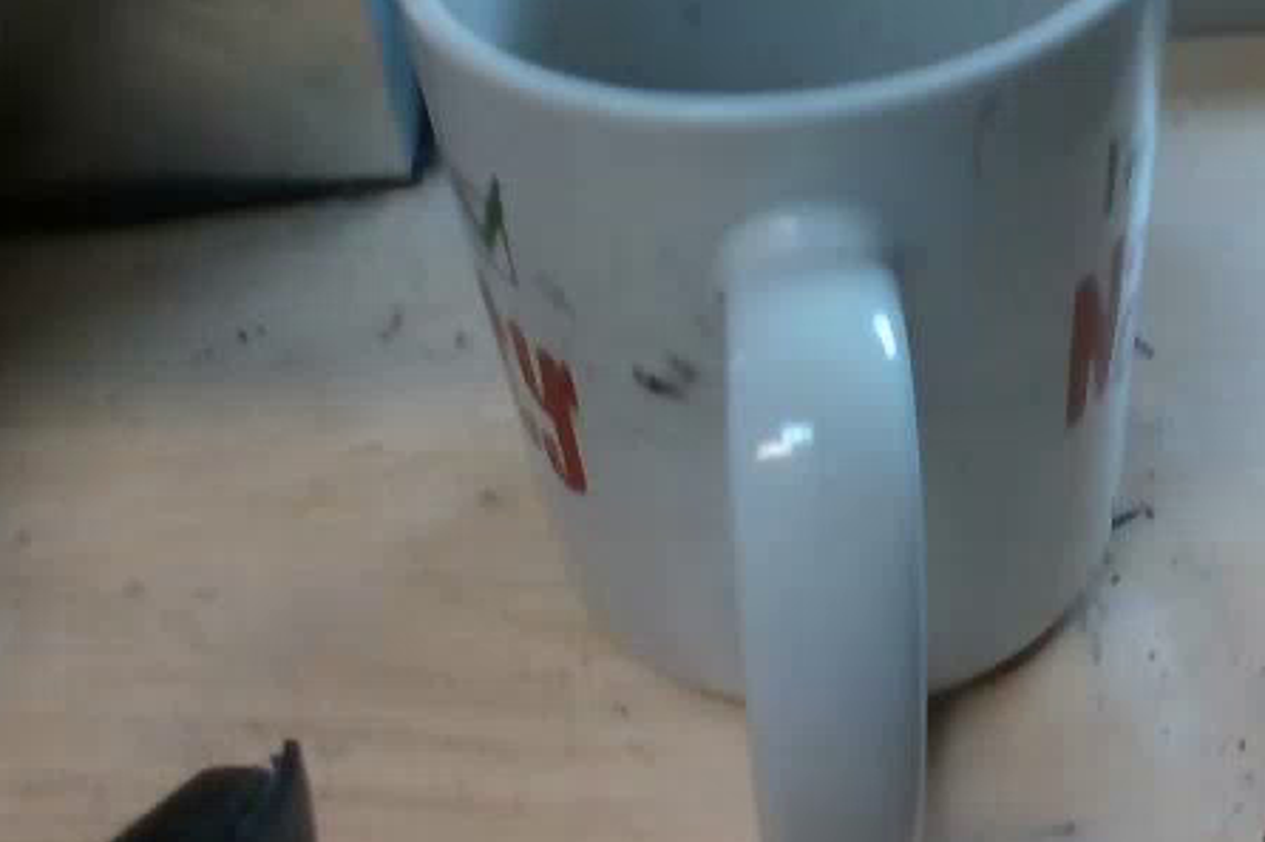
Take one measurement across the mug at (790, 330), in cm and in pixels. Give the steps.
Real span ≈ 7.5 cm
Endpoints: (494, 330), (1133, 330)
Span in the image = 1133 - 494 = 639 px
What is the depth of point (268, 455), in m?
0.27
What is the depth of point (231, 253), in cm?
29.9
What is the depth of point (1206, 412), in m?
0.26
